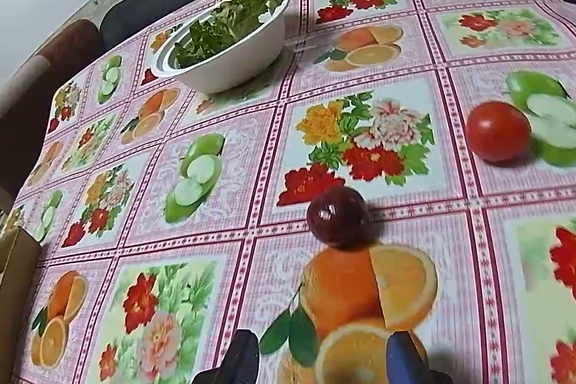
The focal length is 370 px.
Width of the dark plum please. (in m) Answer in a sentence.

I'd put it at 0.029 meters.

